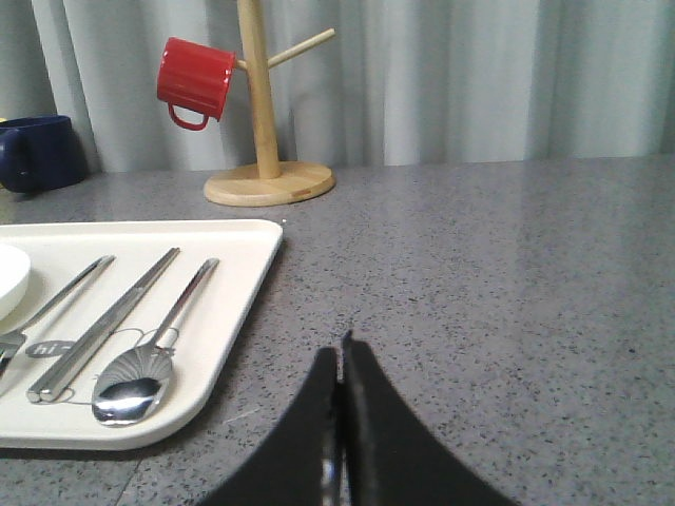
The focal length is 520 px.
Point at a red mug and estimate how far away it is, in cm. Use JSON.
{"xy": [195, 73], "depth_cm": 50.8}
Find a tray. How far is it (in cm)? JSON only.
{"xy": [61, 248], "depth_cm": 45.3}
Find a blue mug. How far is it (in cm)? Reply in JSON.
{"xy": [43, 158], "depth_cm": 62.4}
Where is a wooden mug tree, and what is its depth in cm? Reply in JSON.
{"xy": [270, 181], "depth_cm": 58.0}
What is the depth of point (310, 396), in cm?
8.9
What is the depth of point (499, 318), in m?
0.316
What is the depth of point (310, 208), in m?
0.526
